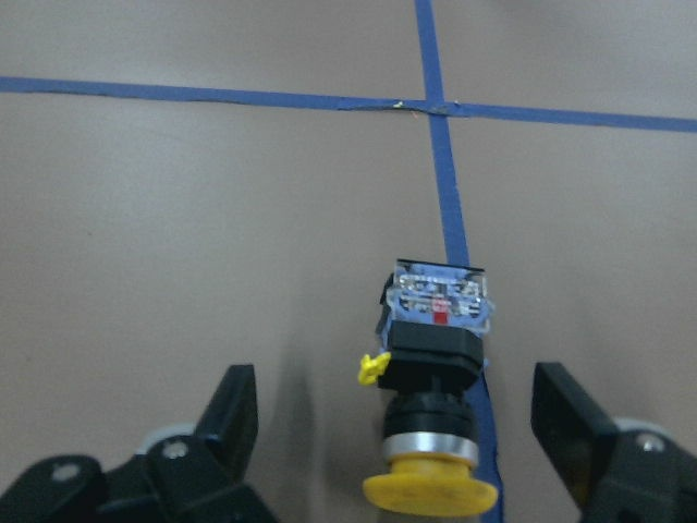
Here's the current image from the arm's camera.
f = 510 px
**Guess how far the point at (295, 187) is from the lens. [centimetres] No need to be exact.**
22 centimetres, roughly.

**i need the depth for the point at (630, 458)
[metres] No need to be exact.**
Roughly 0.10 metres from the viewpoint.

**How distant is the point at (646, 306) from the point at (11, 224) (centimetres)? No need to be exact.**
Roughly 26 centimetres in a straight line.

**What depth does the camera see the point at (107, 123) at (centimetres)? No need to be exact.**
About 23 centimetres.

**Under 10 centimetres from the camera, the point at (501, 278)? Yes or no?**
No

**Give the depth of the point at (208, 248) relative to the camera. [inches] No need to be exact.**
About 8 inches from the camera.

